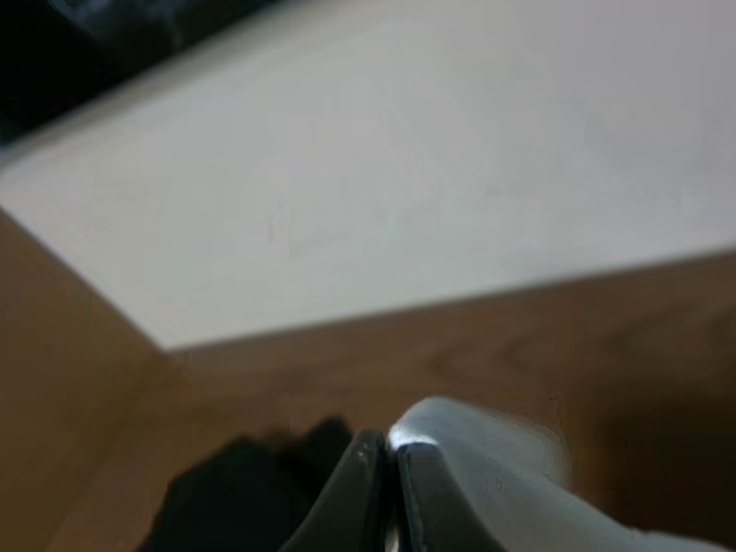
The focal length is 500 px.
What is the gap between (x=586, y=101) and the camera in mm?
441

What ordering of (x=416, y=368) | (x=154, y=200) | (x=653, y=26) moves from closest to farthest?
1. (x=653, y=26)
2. (x=416, y=368)
3. (x=154, y=200)

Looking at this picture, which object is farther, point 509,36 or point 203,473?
point 203,473

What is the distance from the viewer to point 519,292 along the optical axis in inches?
23.84

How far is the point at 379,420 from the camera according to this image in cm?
56.5

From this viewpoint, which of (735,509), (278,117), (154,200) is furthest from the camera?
(154,200)

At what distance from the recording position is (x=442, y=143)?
0.501 meters

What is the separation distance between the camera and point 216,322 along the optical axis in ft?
2.635

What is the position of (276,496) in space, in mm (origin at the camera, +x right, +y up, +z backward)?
(-88, -214, -486)

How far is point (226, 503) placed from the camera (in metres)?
0.495

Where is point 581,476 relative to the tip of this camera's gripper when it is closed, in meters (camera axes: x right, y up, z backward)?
(0.182, -0.140, -0.326)

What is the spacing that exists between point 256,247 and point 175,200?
11.4cm

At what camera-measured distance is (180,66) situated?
0.530m

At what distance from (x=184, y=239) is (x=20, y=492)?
1.275 feet

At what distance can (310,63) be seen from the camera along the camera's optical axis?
472 mm

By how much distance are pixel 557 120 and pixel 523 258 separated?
178 millimetres

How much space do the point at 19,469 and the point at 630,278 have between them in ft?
2.620

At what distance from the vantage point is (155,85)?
1.777 ft

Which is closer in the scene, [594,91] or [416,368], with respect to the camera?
[594,91]

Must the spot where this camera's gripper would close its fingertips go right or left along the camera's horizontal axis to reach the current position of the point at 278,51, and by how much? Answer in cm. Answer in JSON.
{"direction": "left", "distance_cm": 8.8}

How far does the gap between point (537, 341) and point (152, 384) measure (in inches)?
24.43

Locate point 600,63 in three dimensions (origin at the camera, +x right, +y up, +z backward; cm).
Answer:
(19.9, 18.2, -41.5)

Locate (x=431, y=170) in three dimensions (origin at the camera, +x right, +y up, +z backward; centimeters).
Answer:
(6.8, 11.1, -52.7)

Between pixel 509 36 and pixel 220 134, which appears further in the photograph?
pixel 220 134

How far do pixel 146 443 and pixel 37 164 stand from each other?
1.318 ft

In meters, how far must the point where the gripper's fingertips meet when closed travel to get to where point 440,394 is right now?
0.472

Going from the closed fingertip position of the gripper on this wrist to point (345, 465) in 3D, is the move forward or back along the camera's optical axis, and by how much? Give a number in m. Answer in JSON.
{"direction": "back", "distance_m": 0.020}
